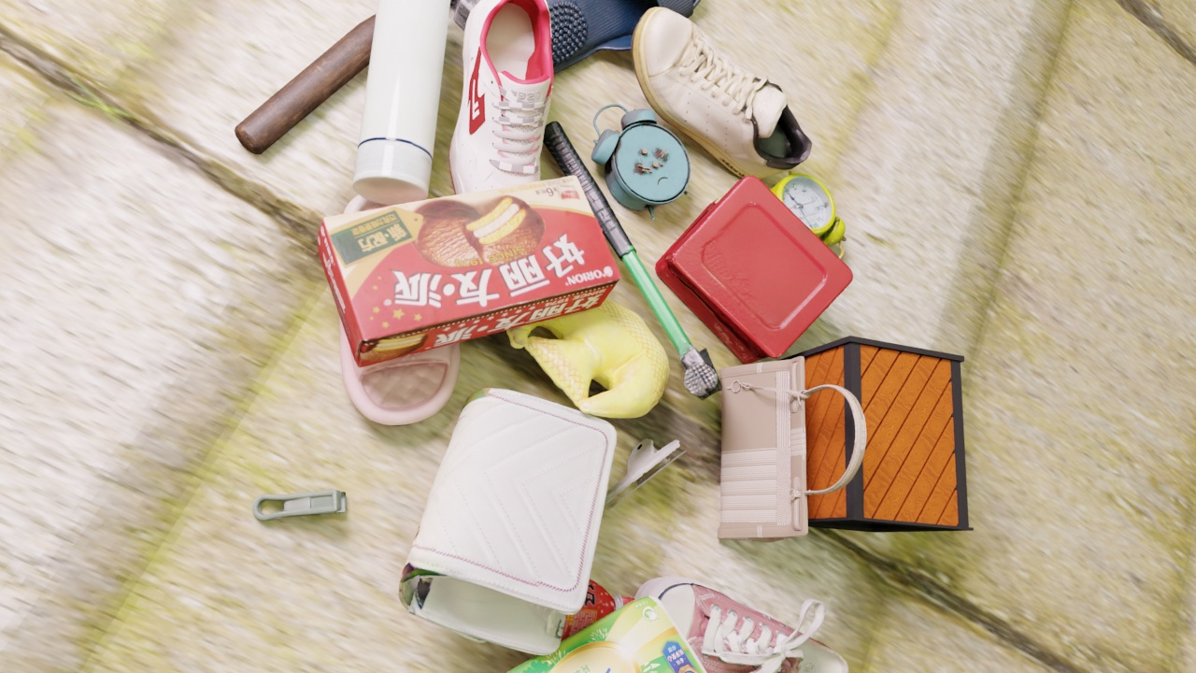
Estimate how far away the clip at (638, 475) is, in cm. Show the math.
Edge pixels: (605, 502), (680, 443)
Real span ≈ 9.3 cm
Span in the image = √((680 - 605)² + (502 - 443)²) = 95 px
Focal length ≈ 860 px
Distance = focal length × real span / span in the image = 860 × 9.3 / 95 = 84.2 cm
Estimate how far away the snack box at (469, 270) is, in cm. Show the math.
Edge pixels: (333, 295), (600, 230)
Real span ≈ 23.8 cm
Span in the image = √((600 - 333)² + (295 - 230)²) = 275 px
Distance = focal length × real span / span in the image = 860 × 23.8 / 275 = 74.4 cm
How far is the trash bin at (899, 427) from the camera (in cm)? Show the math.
Edge pixels: (879, 341), (879, 531)
Real span ≈ 19.4 cm
Span in the image = 531 - 341 = 190 px
Distance = focal length × real span / span in the image = 860 × 19.4 / 190 = 87.8 cm
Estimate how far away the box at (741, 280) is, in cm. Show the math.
Edge pixels: (697, 217), (810, 326)
Real span ≈ 16.2 cm
Span in the image = √((810 - 697)² + (326 - 217)²) = 157 px
Distance = focal length × real span / span in the image = 860 × 16.2 / 157 = 88.7 cm
